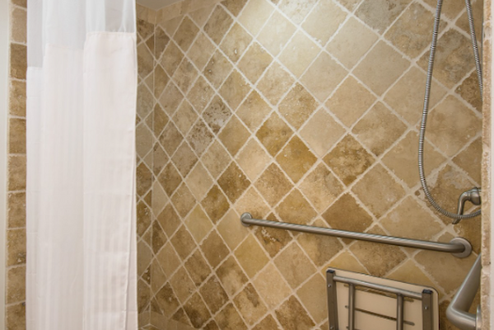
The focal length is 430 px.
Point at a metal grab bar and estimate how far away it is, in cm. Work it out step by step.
Pixel: (449, 247)
Endpoints: (240, 219), (471, 251)
Span in pixels = √((471 − 240)² + (251 − 219)²) = 233 px
Real span ≈ 76.7 cm
Distance = focal length × real span ÷ span in pixels = 430 × 76.7 ÷ 233 = 141.5 cm
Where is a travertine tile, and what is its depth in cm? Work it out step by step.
Pixel: (412, 95)
Endpoints: (393, 107), (435, 82)
Span in pixels = √((435 − 393)² + (107 − 82)²) = 49 px
Real span ≈ 17.6 cm
Distance = focal length × real span ÷ span in pixels = 430 × 17.6 ÷ 49 = 154.4 cm
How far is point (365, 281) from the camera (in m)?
1.527
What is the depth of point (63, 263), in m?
1.193
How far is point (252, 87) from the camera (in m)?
1.890
